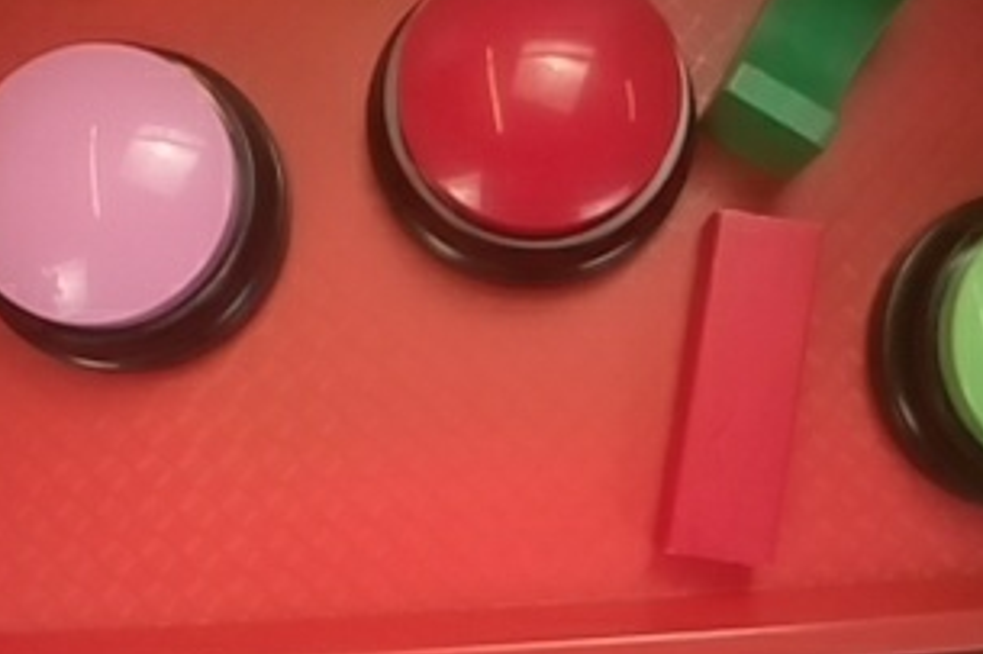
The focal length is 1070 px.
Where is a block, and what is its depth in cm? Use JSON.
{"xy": [742, 391], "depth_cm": 28.0}
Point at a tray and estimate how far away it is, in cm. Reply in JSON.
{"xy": [311, 539], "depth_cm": 29.0}
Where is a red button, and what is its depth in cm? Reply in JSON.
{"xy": [533, 101], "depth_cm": 25.8}
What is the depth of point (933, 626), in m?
0.276
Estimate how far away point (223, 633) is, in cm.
28.6
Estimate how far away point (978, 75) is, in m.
0.298
